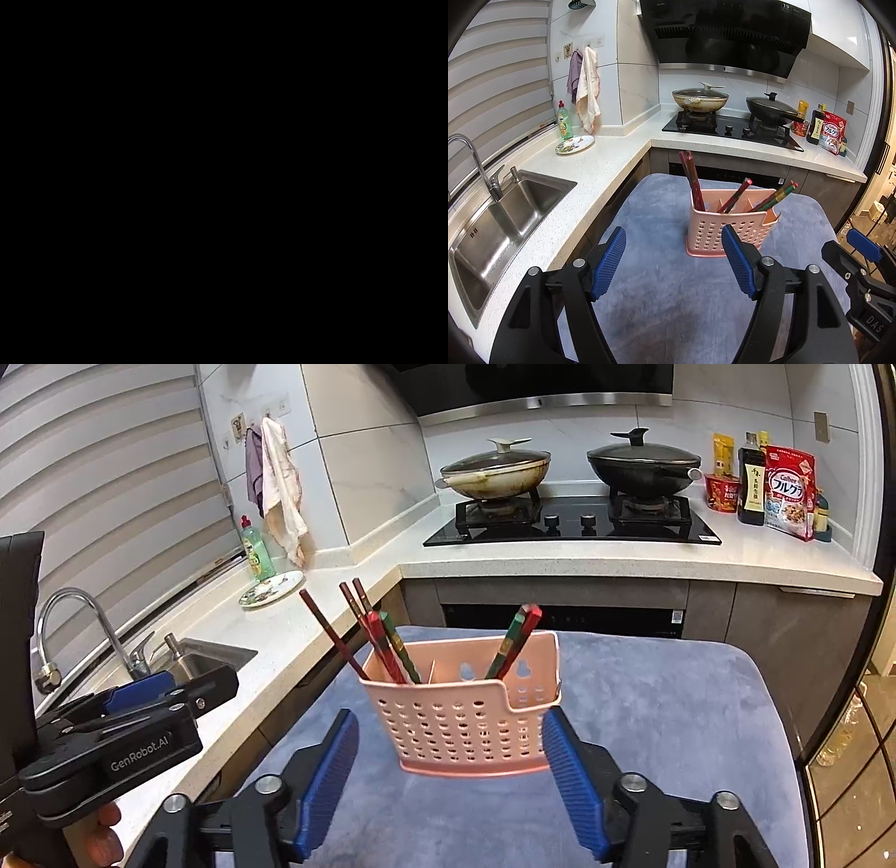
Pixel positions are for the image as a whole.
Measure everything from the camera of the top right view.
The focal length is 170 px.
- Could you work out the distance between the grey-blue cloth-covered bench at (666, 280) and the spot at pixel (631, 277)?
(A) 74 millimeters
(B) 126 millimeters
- (A)
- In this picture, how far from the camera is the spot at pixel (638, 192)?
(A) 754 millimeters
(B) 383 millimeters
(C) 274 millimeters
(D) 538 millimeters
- (D)
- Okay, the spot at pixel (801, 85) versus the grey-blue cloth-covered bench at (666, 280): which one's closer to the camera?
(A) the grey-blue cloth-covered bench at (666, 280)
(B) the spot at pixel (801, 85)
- (A)
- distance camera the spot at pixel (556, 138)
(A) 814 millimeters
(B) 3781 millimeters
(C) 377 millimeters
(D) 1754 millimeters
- (A)
